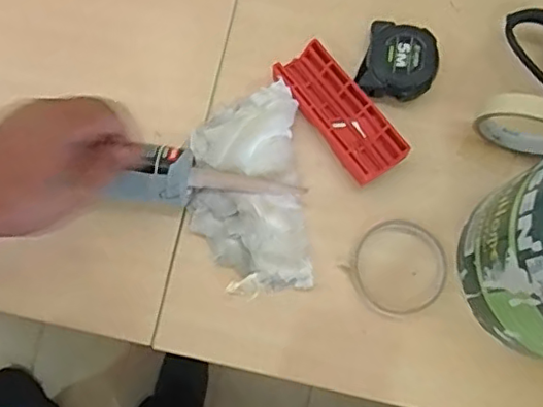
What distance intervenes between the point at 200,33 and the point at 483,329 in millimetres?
383

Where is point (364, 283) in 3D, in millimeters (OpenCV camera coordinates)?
(83, 72, 561)

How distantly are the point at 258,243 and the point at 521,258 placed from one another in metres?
0.220

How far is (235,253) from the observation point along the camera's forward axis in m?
0.558

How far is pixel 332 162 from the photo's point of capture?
1.935ft

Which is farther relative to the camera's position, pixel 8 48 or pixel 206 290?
pixel 8 48

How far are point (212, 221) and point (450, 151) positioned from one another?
0.757 feet

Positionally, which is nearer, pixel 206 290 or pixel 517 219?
pixel 517 219

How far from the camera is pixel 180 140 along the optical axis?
577mm

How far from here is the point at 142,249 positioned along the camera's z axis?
22.31 inches

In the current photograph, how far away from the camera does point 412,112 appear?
1.954ft

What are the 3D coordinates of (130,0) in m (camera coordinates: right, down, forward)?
(-0.142, -0.204, 0.622)

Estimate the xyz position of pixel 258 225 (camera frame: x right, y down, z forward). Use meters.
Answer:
(-0.012, 0.019, 0.546)

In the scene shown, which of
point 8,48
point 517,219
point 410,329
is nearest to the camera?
point 517,219

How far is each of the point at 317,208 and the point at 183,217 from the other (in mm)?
124

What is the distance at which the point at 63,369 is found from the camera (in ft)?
4.285

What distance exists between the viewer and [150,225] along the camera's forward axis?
56.9cm

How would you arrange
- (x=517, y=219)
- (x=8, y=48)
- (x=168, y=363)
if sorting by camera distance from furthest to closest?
(x=168, y=363)
(x=8, y=48)
(x=517, y=219)

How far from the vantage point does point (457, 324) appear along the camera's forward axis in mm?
552

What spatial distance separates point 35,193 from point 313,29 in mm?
335

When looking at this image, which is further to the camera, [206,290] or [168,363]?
[168,363]

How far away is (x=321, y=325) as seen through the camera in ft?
1.825

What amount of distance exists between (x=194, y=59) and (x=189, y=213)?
15.6cm
